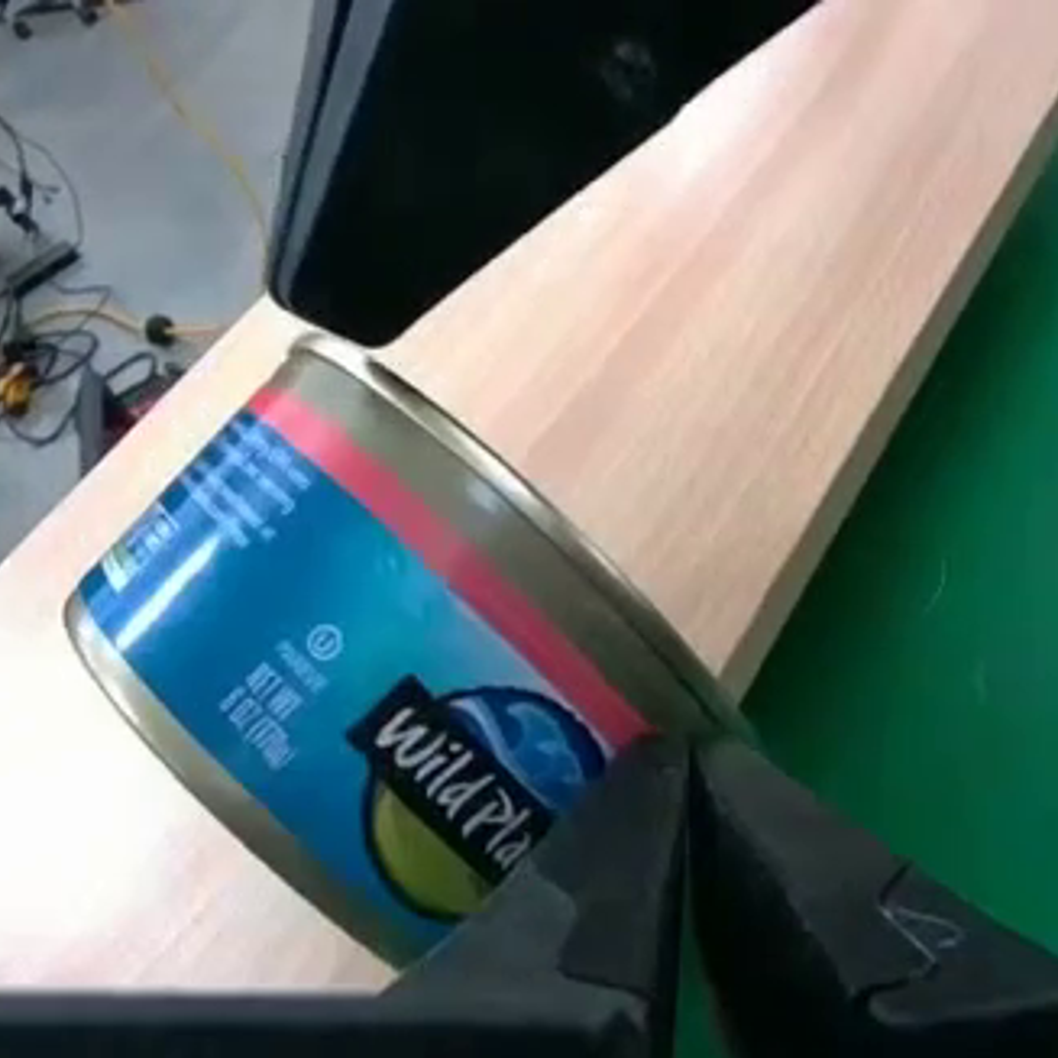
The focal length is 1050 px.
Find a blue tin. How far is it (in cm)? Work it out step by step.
Location: (370, 664)
Edges: (219, 817), (535, 501)
Apparent span = sqrt((535 - 219)**2 + (817 - 501)**2) = 447 px
Actual span ~ 4.3 cm
Depth = focal length * actual span / apparent span = 1050 * 4.3 / 447 = 10.1 cm
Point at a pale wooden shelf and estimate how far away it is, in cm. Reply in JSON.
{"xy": [839, 292], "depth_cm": 22.7}
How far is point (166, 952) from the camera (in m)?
0.179
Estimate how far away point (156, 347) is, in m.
2.183
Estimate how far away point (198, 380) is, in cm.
28.7
